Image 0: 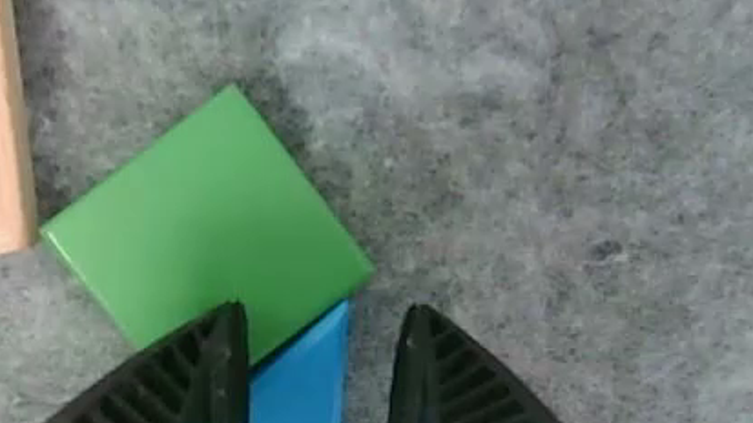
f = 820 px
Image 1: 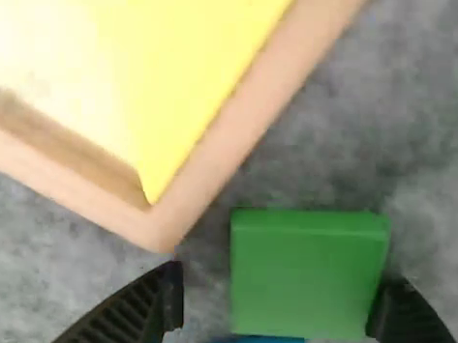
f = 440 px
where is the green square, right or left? Right
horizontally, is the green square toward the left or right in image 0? Left
